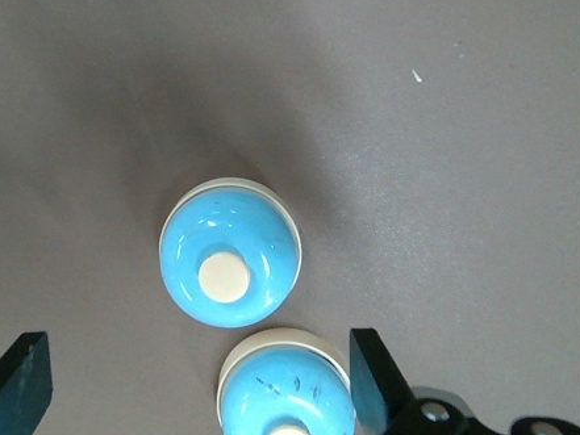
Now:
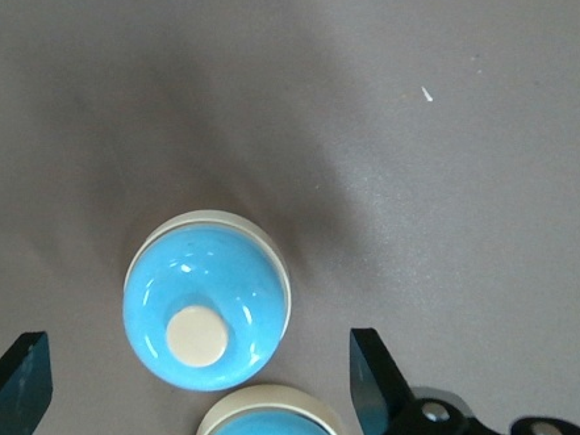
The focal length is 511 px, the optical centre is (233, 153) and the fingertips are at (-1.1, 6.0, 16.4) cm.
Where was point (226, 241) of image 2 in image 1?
[247, 201]
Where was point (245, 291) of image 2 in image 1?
[263, 242]
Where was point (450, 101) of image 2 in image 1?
[436, 82]
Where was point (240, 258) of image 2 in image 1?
[258, 215]
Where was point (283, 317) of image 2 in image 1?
[295, 266]
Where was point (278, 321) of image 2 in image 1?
[290, 269]
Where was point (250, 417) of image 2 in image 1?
[268, 352]
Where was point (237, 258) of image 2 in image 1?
[256, 215]
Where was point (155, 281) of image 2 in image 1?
[187, 235]
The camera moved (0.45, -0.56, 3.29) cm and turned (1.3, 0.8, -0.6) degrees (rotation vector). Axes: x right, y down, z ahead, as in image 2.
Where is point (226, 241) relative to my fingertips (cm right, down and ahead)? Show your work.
Match in image 1: (247, 201)
Lens distortion: small
Corrected for the turn = (247, 201) rotated by (-1.3, -0.8, 0.6) degrees = (239, 213)
Parallax in y = 213 - 241 = -28 px
Pixels from centre = 213 - 153 = 60 px
Depth = (focal length * move down - pixels from centre * move ahead) / parallax = (511 * (-0.56) - 60 * 3.29) / (-28) = (-286.16 - 197.4) / (-28) = -483.56 / (-28) = 17.3 cm
Right of the camera = (x - centre x) * depth / focal length = (226 - 233) * 17.3 / 511 = -0.2 cm
Down from the camera = (y - centre y) * depth / focal length = (241 - 153) * 17.3 / 511 = 3.0 cm
Offset = (right, down, depth) - fingertips = (-0.2, 3.0, 17.3) - (-1.1, 6.0, 16.4) = (0.9, -3.0, 0.9) cm
Between the fingers? no
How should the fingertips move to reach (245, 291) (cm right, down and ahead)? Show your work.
Match in image 1: (263, 242)
Lens distortion: small
Corrected for the turn = (263, 242) rotated by (-1.3, -0.8, 0.6) degrees = (255, 254)
Parallax in y = 254 - 291 = -37 px
Pixels from centre = 254 - 153 = 101 px
Depth = (focal length * move down - pixels from centre * move ahead) / parallax = (511 * (-0.56) - 101 * 3.29) / (-37) = (-286.16 - 332.29) / (-37) = -618.45 / (-37) = 16.7 cm
Right of the camera = (x - centre x) * depth / focal length = (245 - 233) * 16.7 / 511 = 0.4 cm
Down from the camera = (y - centre y) * depth / focal length = (291 - 153) * 16.7 / 511 = 4.5 cm
Offset = (right, down, depth) - fingertips = (0.4, 4.5, 16.7) - (-1.1, 6.0, 16.4) = (1.5, -1.5, 0.3) cm
Between the fingers? maybe
